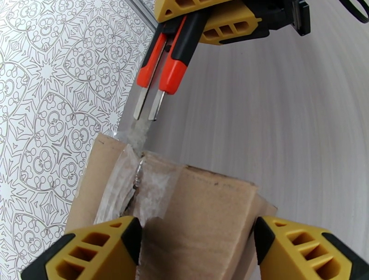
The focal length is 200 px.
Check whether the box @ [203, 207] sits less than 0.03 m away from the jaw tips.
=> yes
